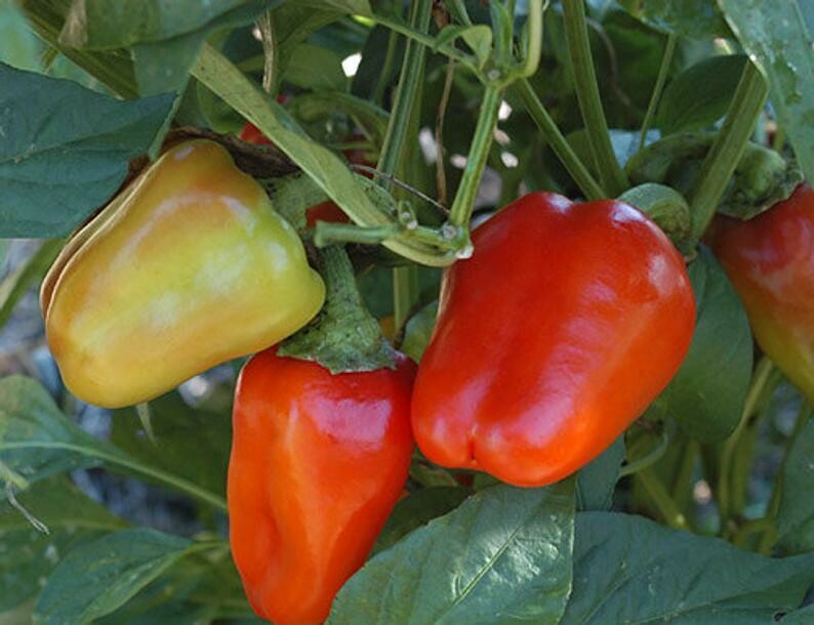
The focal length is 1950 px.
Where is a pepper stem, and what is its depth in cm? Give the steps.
Pixel: (340, 324)
Endpoints: (329, 246), (349, 371)
Span in the image = √((349 − 329)² + (371 − 246)²) = 127 px
True span ≈ 3.7 cm
Distance from the camera = focal length × true span ÷ span in the image = 1950 × 3.7 ÷ 127 = 56.8 cm
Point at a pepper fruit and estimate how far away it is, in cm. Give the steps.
Pixel: (550, 338)
Endpoints: (447, 465), (648, 219)
Span in the image = √((648 − 447)² + (465 − 219)²) = 318 px
True span ≈ 9.0 cm
Distance from the camera = focal length × true span ÷ span in the image = 1950 × 9.0 ÷ 318 = 55.2 cm
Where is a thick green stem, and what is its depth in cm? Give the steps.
Pixel: (729, 147)
Endpoints: (694, 235), (758, 71)
Span in the image = √((758 − 694)² + (235 − 71)²) = 176 px
True span ≈ 5.6 cm
Distance from the camera = focal length × true span ÷ span in the image = 1950 × 5.6 ÷ 176 = 62.0 cm
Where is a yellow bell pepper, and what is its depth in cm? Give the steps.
Pixel: (175, 280)
Endpoints: (56, 360), (276, 212)
Span in the image = √((276 − 56)² + (360 − 212)²) = 265 px
True span ≈ 7.4 cm
Distance from the camera = focal length × true span ÷ span in the image = 1950 × 7.4 ÷ 265 = 54.5 cm
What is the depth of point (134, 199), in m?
0.553
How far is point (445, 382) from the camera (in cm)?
55.6
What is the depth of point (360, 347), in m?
0.573
